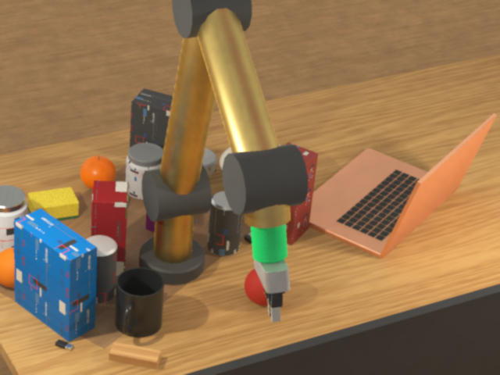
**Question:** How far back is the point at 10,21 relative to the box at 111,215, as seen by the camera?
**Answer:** 2.22 m

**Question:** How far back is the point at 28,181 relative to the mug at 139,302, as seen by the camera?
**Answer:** 0.45 m

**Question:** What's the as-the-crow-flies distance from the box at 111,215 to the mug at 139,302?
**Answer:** 0.21 m

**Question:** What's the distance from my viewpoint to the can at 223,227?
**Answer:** 2.92 m

